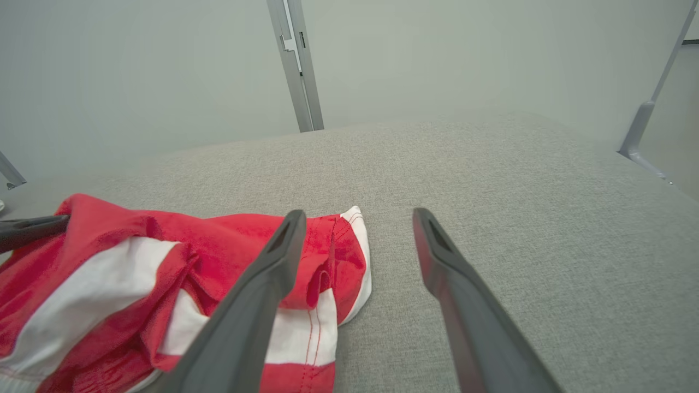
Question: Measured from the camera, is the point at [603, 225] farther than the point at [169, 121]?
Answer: no

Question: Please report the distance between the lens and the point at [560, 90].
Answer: 733 mm

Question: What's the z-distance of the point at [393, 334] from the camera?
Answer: 176 mm

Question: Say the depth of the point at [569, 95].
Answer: 739 mm

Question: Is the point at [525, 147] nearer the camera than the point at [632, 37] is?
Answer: yes

